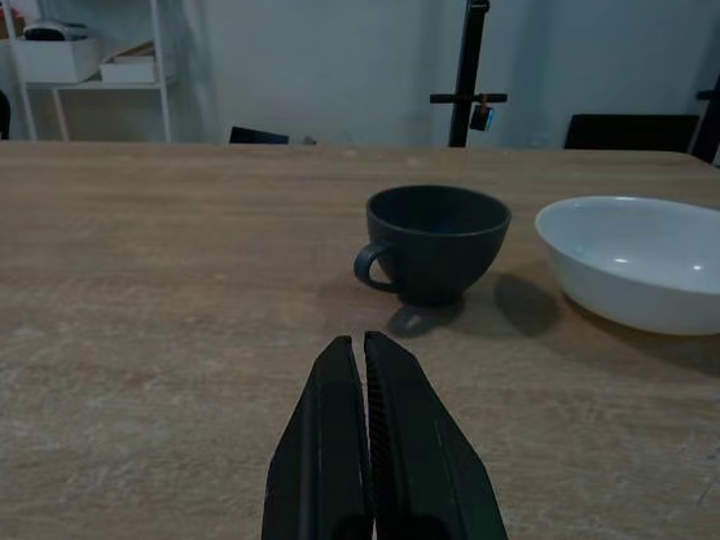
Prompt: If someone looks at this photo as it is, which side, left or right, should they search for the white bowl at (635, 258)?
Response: Right

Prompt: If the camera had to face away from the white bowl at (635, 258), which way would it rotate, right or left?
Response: Left

